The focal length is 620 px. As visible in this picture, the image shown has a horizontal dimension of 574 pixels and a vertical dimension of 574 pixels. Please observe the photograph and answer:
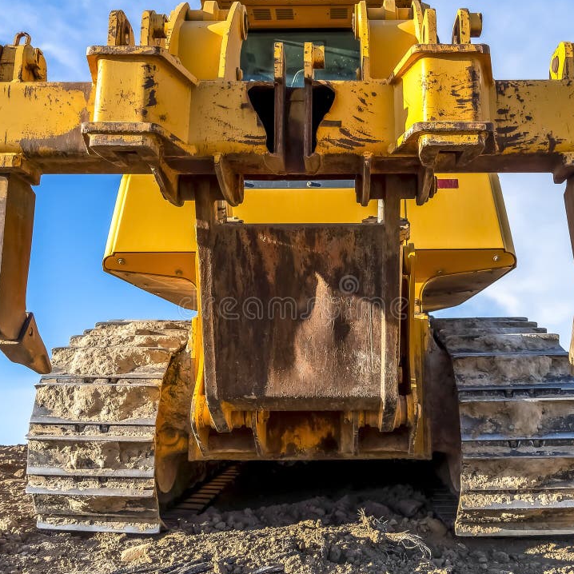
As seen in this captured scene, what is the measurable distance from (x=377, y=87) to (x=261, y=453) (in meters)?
1.72

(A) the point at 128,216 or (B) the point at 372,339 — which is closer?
(B) the point at 372,339

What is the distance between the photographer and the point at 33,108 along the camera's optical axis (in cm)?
227

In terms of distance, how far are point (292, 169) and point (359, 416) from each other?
45.8 inches

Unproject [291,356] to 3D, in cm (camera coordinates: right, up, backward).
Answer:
(2, -29, -259)

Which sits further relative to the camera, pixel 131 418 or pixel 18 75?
pixel 131 418

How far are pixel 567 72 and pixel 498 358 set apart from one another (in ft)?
4.67

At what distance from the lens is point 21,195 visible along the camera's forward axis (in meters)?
2.35

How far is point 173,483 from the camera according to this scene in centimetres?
334

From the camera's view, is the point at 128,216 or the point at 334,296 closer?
the point at 334,296

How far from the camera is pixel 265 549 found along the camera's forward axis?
9.38 ft

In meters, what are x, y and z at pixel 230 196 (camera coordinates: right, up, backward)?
(-0.21, 0.33, -2.28)

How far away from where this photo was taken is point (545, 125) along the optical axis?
2179 millimetres

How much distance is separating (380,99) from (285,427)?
159 centimetres

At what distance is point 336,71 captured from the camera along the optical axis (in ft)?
13.0

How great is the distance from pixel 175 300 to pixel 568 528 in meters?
2.95

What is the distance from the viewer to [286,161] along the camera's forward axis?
7.27 ft

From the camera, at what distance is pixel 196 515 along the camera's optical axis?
346 centimetres

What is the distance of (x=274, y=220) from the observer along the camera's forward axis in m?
3.30

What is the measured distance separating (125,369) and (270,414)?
2.60 ft

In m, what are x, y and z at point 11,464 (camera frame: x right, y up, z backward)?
(-2.59, -1.67, -5.87)
